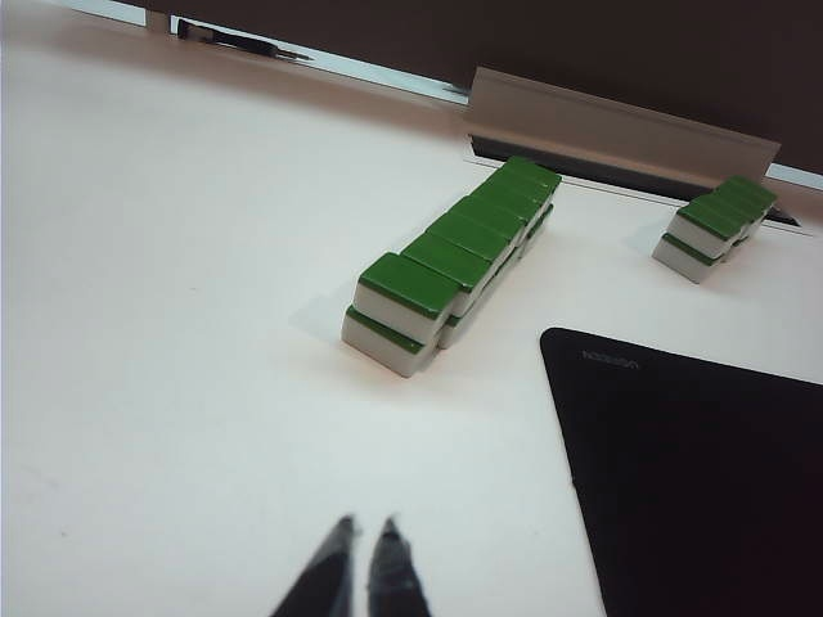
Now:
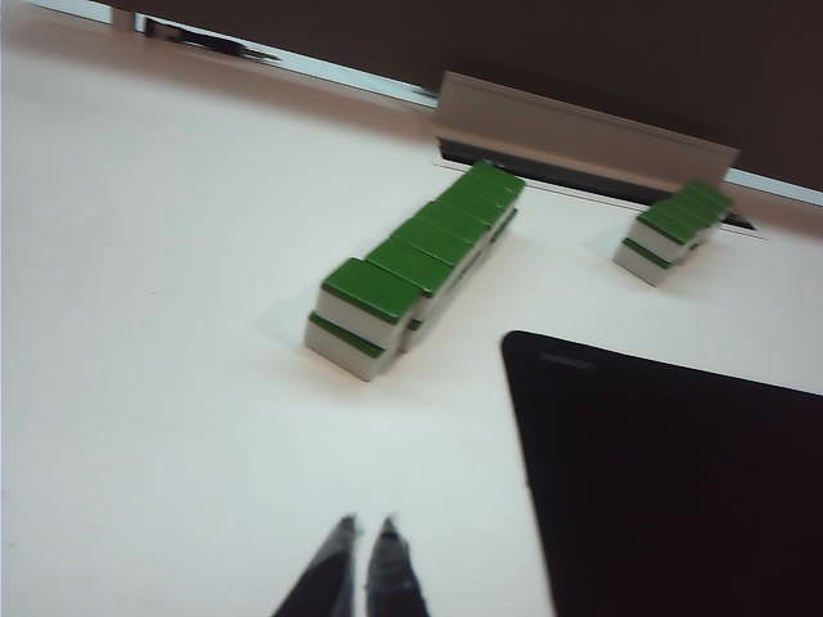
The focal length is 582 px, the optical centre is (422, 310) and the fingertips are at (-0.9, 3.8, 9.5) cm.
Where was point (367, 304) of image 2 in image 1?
[405, 299]
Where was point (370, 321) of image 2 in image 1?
[409, 317]
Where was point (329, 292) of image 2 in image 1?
[367, 286]
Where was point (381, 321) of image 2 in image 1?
[420, 316]
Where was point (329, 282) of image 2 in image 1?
[367, 276]
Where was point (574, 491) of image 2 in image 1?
[621, 492]
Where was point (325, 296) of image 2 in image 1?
[363, 290]
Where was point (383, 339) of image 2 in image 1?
[422, 335]
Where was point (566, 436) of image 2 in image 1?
[612, 435]
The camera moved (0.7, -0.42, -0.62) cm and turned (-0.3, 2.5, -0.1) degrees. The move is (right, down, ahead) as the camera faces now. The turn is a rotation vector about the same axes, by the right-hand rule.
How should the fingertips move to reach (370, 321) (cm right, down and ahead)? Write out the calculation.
Same point in image 1: (409, 317)
Lens distortion: small, but the shift is too small to rely on once the turn is undone
Depth by eye ≈ 28.3 cm
Right of the camera = (x − centre x) × depth / focal length = (370 − 422) × 28.3 / 582 = -2.5 cm
Down from the camera = (y − centre y) × depth / focal length = (321 − 310) × 28.3 / 582 = 0.5 cm
Offset = (right, down, depth) − fingertips = (-2.5, 0.5, 28.3) − (-0.9, 3.8, 9.5) = (-1.6, -3.3, 18.8) cm
Between the fingers? no
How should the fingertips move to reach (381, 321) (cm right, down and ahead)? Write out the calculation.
Same point in image 1: (420, 316)
Lens distortion: small
With the camera's turn undone = (420, 316) rotated by (0.3, -2.5, 0.1) degrees = (395, 313)
Disparity in x = 395 − 381 = 14 px
Pixels from centre = 395 − 422 = -27 px
Depth = (focal length × move right − pixels from centre × move ahead) / disparity = (582 × 0.7 − (-27) × (-0.62)) / 14 = (407.4 − 16.74) / 14 = 390.66 / 14 = 27.9 cm
Right of the camera = (x − centre x) × depth / focal length = (381 − 422) × 27.9 / 582 = -2.0 cm
Down from the camera = (y − centre y) × depth / focal length = (321 − 310) × 27.9 / 582 = 0.5 cm
Offset = (right, down, depth) − fingertips = (-2.0, 0.5, 27.9) − (-0.9, 3.8, 9.5) = (-1.1, -3.3, 18.4) cm
Between the fingers? no
